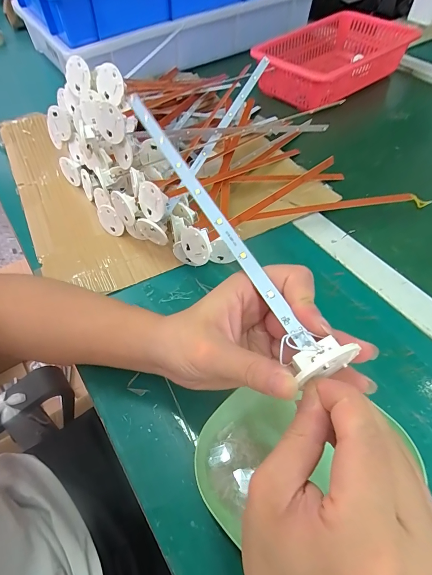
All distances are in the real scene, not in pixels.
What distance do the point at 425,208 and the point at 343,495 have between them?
429mm

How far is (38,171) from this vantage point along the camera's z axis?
0.508 m

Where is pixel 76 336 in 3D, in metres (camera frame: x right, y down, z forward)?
(-0.118, 0.043, 0.251)

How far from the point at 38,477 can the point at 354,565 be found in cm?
39.6

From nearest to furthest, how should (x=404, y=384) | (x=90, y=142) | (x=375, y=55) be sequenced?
(x=404, y=384) → (x=90, y=142) → (x=375, y=55)

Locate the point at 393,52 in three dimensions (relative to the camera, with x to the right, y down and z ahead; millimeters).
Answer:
(285, -373, 628)

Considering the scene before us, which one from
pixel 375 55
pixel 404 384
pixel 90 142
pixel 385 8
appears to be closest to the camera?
pixel 404 384

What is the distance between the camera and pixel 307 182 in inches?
18.12

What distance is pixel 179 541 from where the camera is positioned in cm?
20.4

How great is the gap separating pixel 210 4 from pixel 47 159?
0.424m

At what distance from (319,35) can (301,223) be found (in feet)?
1.586

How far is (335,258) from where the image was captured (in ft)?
1.253

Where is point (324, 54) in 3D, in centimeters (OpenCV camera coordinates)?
(20.5, -44.2, 73.5)

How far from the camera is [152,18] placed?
24.68 inches

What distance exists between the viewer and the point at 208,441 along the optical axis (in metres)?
0.234

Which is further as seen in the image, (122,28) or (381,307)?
(122,28)

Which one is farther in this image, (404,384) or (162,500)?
(404,384)

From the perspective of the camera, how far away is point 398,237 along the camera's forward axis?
41.6 centimetres

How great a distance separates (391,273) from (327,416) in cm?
26.8

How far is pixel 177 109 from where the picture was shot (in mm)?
528

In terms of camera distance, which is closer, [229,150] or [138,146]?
[138,146]

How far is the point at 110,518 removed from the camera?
0.369 metres

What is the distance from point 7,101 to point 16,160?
2.193 ft
